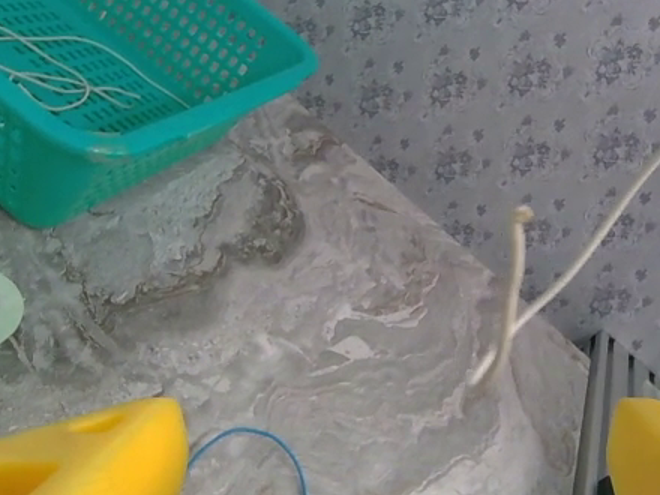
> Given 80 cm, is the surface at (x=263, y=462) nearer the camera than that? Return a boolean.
True
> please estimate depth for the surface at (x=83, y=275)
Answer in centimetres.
35.5 cm.
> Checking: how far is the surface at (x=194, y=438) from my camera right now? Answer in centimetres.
32.4 cm.
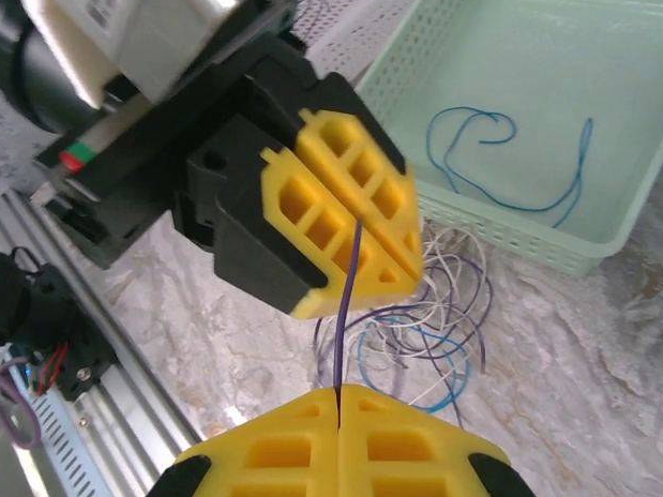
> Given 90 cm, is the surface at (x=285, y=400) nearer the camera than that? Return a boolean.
True
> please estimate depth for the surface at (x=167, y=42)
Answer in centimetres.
8.4 cm.
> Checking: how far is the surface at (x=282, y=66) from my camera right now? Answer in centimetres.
11.9 cm.
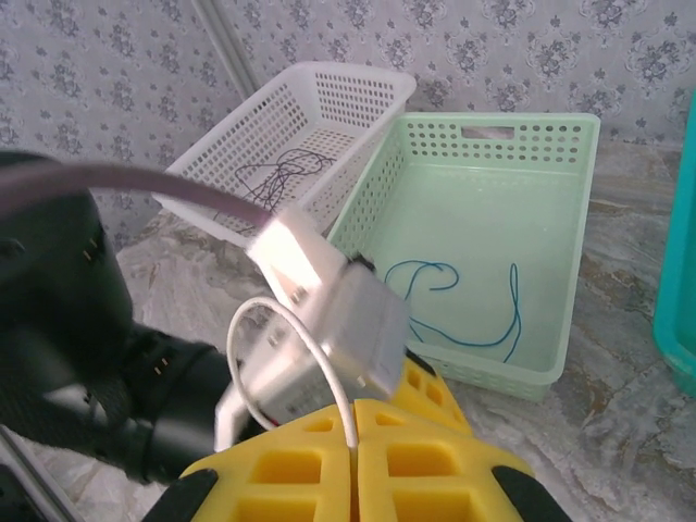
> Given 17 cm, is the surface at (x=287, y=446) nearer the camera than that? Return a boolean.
True
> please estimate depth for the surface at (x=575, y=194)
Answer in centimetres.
51.7 cm.
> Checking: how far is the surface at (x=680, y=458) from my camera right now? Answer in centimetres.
33.7 cm.
